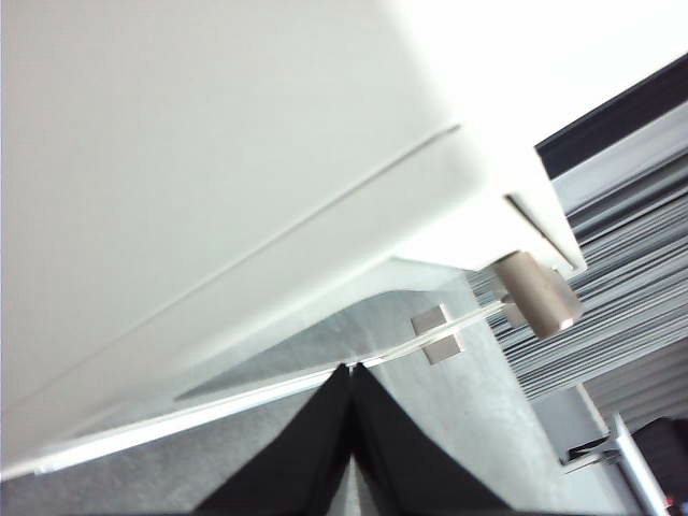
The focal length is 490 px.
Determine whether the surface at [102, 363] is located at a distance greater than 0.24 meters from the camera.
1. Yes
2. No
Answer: 2
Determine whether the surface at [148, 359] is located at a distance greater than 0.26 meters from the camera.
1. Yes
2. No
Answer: 2
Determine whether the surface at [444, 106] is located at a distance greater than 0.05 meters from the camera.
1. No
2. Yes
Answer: 2
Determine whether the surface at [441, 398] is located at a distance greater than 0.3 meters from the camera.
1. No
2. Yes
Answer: 2
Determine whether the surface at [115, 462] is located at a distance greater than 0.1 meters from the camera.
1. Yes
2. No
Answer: 1
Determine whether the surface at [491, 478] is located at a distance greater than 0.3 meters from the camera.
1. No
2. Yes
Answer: 2
